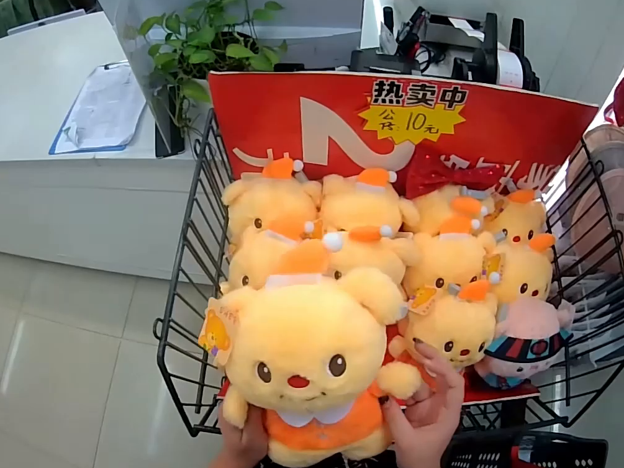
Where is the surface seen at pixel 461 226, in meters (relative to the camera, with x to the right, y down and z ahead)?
(0.241, -0.010, 0.578)

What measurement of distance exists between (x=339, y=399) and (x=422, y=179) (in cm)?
38.1

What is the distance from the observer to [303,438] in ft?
1.05

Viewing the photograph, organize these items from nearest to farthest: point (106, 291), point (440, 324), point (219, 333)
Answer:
point (219, 333) → point (440, 324) → point (106, 291)

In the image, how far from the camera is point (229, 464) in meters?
0.34

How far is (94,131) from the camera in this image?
71.2 centimetres

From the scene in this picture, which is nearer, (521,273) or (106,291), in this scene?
(521,273)

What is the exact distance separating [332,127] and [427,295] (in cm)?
28.5

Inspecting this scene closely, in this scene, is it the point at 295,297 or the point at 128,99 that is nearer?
the point at 295,297

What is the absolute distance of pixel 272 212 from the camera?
0.57 metres

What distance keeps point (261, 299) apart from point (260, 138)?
326mm

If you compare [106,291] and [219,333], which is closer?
[219,333]

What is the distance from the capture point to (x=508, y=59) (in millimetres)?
540

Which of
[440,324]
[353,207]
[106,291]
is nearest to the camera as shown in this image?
[440,324]

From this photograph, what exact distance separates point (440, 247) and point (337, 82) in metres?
0.29

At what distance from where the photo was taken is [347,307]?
28.6 cm

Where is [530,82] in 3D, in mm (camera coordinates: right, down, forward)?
(385, -245, 539)

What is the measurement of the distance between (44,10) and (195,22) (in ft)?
7.57

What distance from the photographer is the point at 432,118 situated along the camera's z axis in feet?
1.62

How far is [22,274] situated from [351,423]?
1731 millimetres

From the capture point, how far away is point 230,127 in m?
0.56

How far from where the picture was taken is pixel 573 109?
19.37 inches

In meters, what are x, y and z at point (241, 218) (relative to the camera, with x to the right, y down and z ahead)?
(-0.111, -0.024, 0.596)
